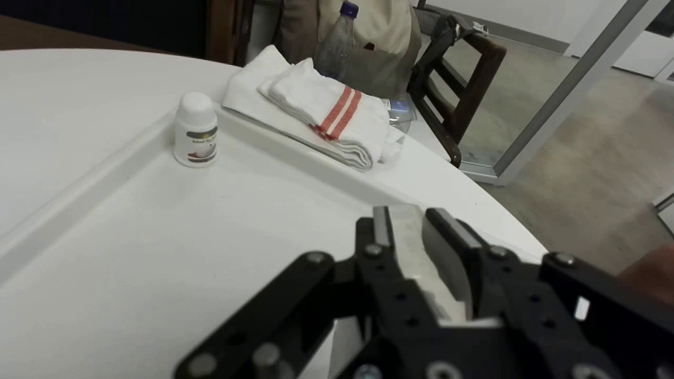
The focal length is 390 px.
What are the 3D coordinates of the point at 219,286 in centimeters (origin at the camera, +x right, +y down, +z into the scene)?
(-9.9, 8.2, 32.7)

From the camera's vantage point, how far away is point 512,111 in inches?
102.39

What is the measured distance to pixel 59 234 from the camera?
0.304 meters

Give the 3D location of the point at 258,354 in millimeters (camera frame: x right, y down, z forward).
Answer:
(-17, 36, 85)

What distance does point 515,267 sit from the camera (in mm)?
119

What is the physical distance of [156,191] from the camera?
375 millimetres

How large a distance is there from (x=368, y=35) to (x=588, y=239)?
1.601m

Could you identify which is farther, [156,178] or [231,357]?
[156,178]

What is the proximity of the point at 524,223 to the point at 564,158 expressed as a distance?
784 mm

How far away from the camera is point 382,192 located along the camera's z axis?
0.420m

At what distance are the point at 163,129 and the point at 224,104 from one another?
7.3cm

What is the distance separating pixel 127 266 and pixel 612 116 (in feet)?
11.308

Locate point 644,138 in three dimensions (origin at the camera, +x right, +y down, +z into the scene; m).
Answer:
(2.182, -0.361, 2.752)

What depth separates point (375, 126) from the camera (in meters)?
0.479

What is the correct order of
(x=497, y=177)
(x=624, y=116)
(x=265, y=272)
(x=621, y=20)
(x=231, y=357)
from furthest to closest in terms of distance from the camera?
(x=624, y=116)
(x=497, y=177)
(x=621, y=20)
(x=265, y=272)
(x=231, y=357)

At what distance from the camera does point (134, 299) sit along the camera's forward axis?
0.996ft

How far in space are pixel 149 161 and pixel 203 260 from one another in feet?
0.401

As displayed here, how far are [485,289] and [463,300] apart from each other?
12mm

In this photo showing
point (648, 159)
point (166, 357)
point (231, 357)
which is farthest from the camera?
point (648, 159)

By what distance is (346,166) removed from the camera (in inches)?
16.84

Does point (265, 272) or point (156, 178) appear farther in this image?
point (156, 178)

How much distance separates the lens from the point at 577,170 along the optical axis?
221.3 cm
